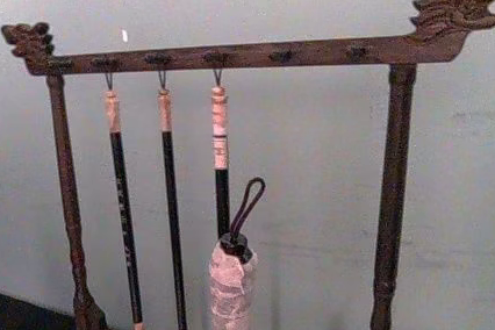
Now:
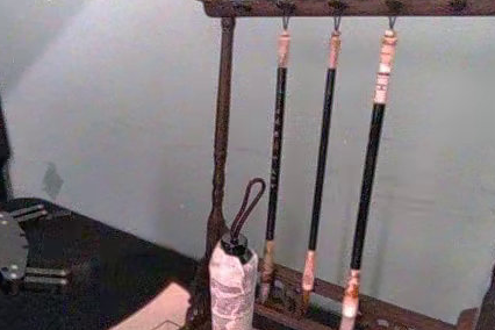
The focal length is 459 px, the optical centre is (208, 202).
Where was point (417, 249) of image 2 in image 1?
[310, 297]
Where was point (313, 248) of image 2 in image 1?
[183, 329]
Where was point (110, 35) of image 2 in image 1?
out of view
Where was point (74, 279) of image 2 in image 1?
out of view
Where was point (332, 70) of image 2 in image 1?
[167, 133]
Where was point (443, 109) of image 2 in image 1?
[311, 150]
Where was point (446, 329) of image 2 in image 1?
out of view
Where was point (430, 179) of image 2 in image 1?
[310, 224]
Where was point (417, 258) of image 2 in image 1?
[311, 306]
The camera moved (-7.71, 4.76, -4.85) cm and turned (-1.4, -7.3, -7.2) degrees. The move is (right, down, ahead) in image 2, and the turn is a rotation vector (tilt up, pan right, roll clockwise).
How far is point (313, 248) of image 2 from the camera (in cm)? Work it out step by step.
In image 1: (183, 329)
Lens distortion: small
Without the rotation = (183, 329) rotated by (1.4, 7.3, 7.2) degrees = (226, 316)
Parallax in x = 226 - 313 = -87 px
Pixels from centre = 226 - 208 = 18 px
Depth = (focal length * move right - pixels from centre * move ahead) / parallax = (459 * (-7.71) - 18 * (-4.85)) / (-87) = (-3538.89 - (-87.3)) / (-87) = -3451.59 / (-87) = 39.7 cm
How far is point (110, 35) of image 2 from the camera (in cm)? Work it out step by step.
In image 1: out of view, so can't triangulate
Depth ≈ 68.2 cm
